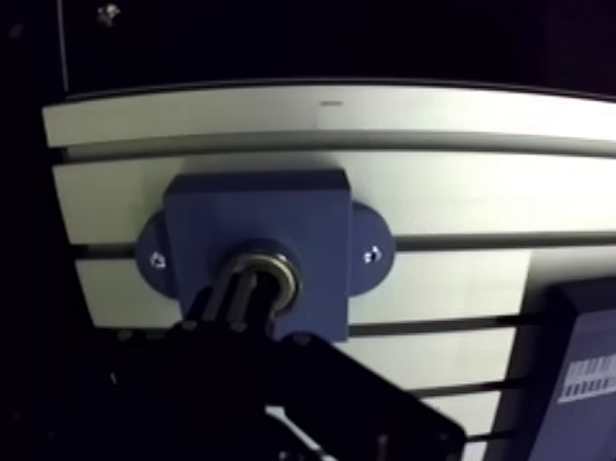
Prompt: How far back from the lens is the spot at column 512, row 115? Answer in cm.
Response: Somewhere near 20.2 centimeters.

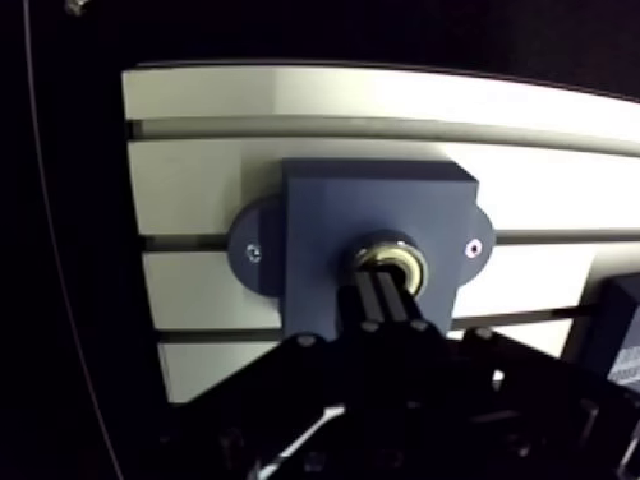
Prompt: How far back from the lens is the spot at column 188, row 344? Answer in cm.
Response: Somewhere near 22.8 centimeters.

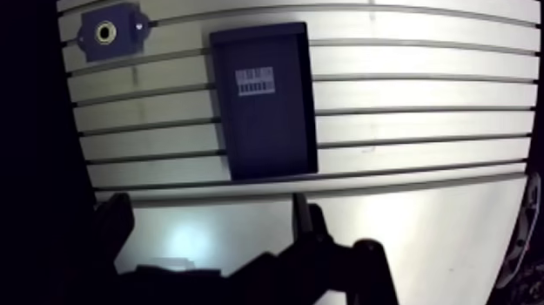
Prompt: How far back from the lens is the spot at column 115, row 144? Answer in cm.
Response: Somewhere near 48.8 centimeters.

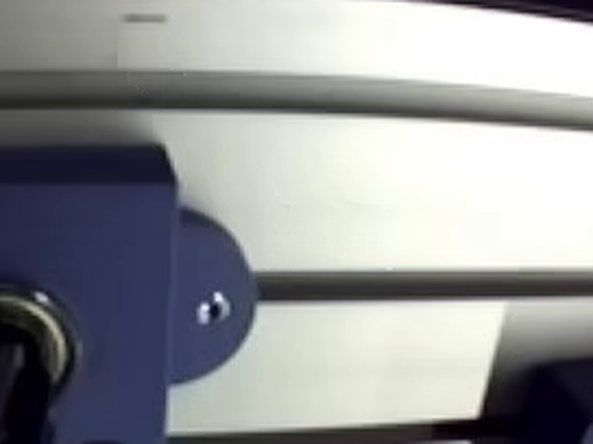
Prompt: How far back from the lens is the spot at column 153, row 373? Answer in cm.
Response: Somewhere near 18.5 centimeters.

